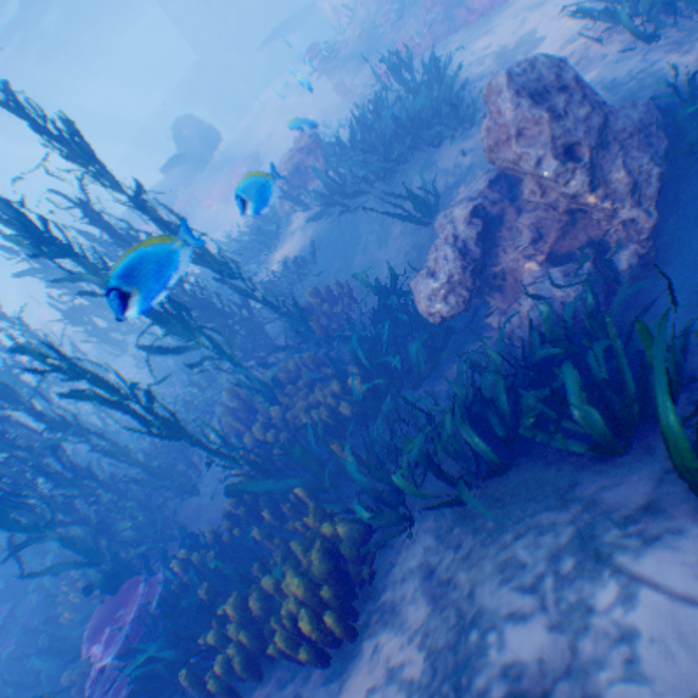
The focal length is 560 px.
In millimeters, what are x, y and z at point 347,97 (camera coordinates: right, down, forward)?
(-41, -9256, 19491)

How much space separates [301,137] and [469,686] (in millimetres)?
11955

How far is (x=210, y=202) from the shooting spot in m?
23.0

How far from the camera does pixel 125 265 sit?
13.3 feet

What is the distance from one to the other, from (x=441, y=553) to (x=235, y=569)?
2870 millimetres

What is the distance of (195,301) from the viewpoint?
1035 cm

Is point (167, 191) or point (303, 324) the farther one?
point (167, 191)

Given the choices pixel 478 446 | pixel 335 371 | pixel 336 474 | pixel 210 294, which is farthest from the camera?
pixel 210 294

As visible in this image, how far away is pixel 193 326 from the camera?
8.26 meters

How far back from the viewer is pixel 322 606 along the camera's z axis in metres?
5.97

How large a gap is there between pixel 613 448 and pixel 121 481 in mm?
8372

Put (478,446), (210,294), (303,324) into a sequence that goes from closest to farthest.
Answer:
(478,446)
(303,324)
(210,294)

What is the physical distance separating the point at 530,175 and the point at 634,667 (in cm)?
493

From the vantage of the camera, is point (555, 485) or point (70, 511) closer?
point (555, 485)

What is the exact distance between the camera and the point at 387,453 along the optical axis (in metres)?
7.21

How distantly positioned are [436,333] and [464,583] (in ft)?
12.6

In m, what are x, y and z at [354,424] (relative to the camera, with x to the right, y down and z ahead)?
(0.12, 1.02, 8.34)

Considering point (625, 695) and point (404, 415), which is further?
point (404, 415)

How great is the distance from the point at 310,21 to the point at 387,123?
85.5ft

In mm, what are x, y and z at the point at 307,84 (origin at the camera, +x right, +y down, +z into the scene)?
(-692, -4456, 8985)

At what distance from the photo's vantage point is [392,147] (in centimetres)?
1058

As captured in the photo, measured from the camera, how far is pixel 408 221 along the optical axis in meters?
9.21

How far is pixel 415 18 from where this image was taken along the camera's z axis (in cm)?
1682
